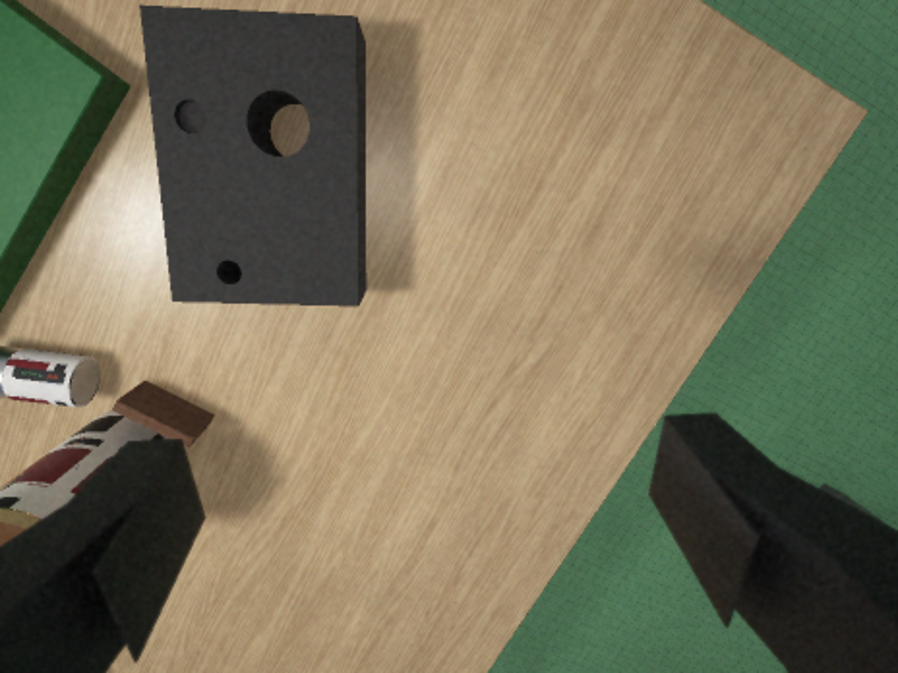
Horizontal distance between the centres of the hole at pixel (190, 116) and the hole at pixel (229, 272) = 0.081 meters
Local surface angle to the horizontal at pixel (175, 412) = 90°
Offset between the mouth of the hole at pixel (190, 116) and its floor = 0.005 meters
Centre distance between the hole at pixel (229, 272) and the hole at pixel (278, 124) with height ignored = 0.083 meters
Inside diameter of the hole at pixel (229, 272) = 0.014 meters
